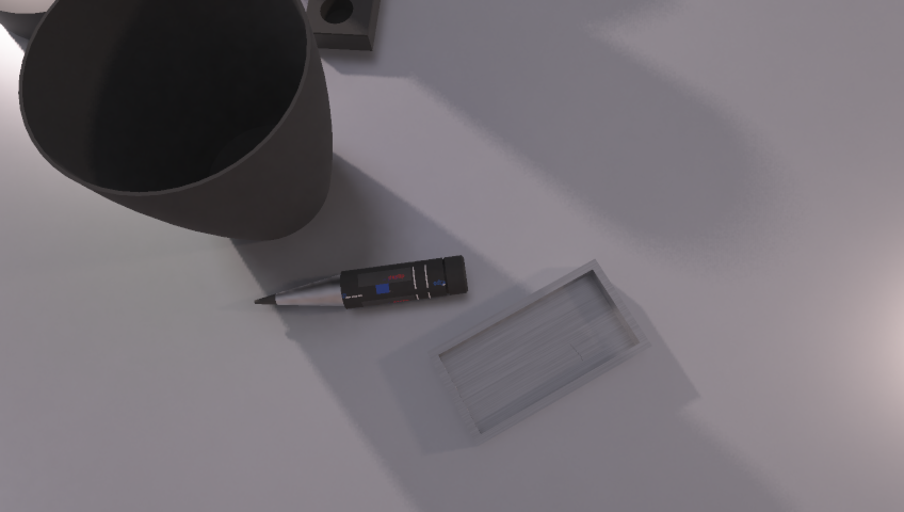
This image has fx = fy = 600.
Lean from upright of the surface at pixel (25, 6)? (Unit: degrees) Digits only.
90

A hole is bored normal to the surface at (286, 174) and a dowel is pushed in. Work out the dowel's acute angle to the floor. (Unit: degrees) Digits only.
6

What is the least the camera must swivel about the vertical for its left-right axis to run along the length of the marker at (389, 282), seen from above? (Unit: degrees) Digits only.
7

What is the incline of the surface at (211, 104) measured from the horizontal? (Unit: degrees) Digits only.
75

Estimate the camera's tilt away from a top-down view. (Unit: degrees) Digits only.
17

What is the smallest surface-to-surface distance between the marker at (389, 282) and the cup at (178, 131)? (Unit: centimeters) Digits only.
2.4

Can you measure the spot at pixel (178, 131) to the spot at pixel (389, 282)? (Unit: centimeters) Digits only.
11.6

